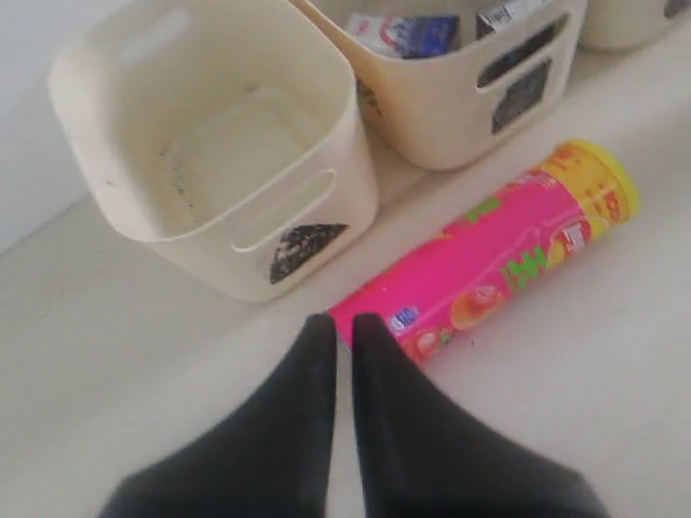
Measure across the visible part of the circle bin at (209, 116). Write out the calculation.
Physical size ≈ 18.1 cm
Opposite edges: (106, 217), (340, 55)
Size in pixels = √((340 - 106)² + (217 - 55)²) = 285 px
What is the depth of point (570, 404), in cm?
34.8
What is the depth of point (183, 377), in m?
0.436
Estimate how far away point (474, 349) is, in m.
0.380
